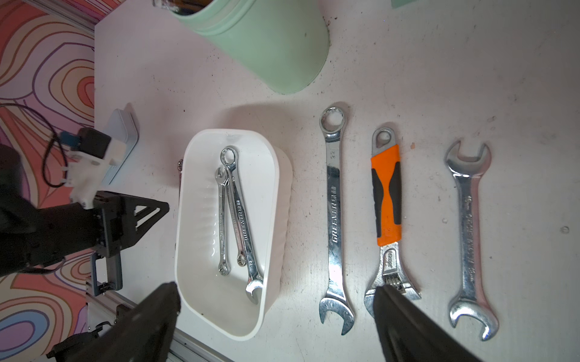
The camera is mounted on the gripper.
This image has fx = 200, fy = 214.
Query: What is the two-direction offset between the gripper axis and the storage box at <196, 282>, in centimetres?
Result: left 13.8cm / down 19.2cm
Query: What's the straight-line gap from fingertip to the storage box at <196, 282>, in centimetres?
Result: around 28.5cm
